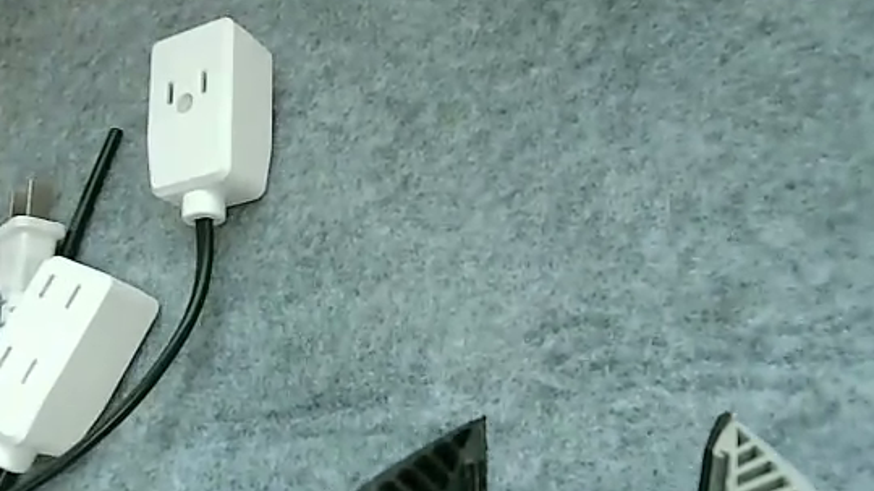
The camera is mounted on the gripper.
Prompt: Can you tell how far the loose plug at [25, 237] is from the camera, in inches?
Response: 8.5 in

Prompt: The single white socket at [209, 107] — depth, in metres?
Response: 0.198 m

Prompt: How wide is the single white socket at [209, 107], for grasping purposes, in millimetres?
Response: 33 mm

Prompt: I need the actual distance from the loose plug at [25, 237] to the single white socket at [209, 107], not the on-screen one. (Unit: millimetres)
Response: 71 mm

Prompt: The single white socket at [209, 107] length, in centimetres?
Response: 5.6 cm

